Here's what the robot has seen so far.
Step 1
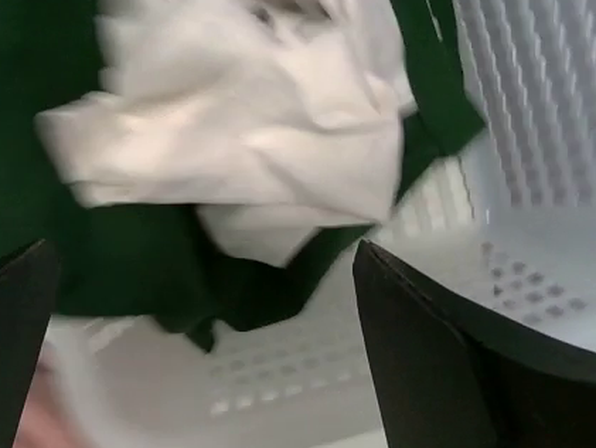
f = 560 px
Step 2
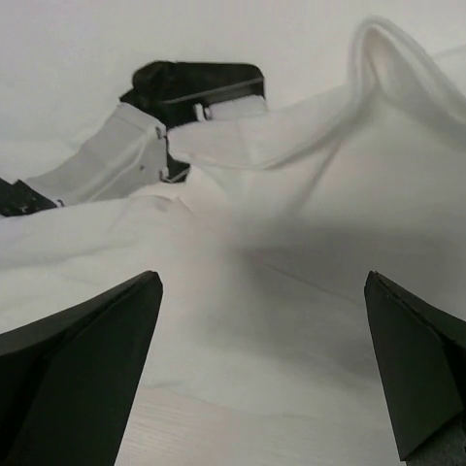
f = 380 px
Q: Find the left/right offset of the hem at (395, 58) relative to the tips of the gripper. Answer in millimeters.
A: right 56 millimeters
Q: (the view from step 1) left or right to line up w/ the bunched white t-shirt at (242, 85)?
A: right
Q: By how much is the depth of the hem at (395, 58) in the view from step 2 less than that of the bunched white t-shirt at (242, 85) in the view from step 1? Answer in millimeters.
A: 53 millimeters
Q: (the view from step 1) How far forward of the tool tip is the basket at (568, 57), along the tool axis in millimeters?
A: 123 millimeters
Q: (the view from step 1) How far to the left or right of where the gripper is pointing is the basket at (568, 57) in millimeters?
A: right 159 millimeters
